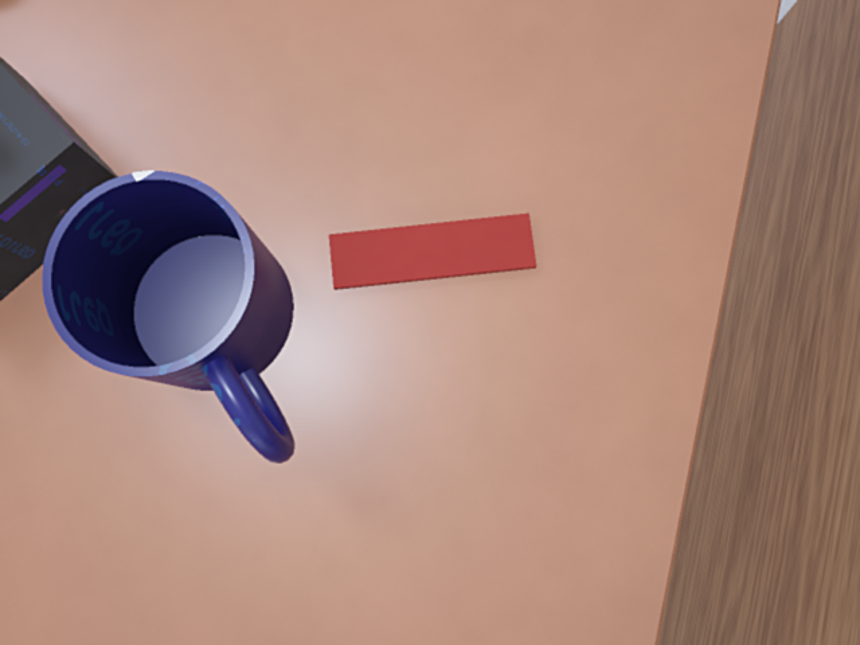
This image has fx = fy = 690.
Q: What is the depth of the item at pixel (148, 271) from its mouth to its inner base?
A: 6.7cm
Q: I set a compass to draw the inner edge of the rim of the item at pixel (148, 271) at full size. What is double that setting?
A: 6.6cm
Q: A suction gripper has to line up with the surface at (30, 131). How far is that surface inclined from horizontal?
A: 0°
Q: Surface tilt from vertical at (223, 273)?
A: 90°
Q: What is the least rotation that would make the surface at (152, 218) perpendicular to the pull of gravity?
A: 90°
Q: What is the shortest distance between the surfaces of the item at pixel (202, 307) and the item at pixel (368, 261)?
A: 1.8cm
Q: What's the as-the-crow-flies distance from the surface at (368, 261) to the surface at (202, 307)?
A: 7.5cm
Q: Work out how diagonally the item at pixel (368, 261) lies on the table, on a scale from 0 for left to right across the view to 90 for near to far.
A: 6°
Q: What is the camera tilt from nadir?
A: 10°
